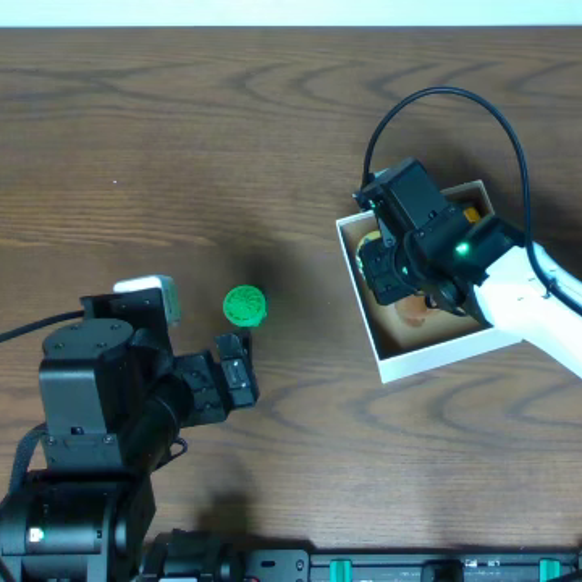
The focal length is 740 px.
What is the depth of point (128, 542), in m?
0.449
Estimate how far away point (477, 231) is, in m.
0.618
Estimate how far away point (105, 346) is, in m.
0.476
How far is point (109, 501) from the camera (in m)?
0.444
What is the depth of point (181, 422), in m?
0.580
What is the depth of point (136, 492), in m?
0.467
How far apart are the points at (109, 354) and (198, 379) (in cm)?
12.6
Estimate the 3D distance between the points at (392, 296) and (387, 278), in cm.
1.9
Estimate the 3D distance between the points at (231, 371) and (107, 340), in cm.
14.2
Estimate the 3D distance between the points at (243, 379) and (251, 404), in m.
0.025
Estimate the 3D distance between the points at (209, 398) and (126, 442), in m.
0.098
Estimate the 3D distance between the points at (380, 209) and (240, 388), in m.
0.200
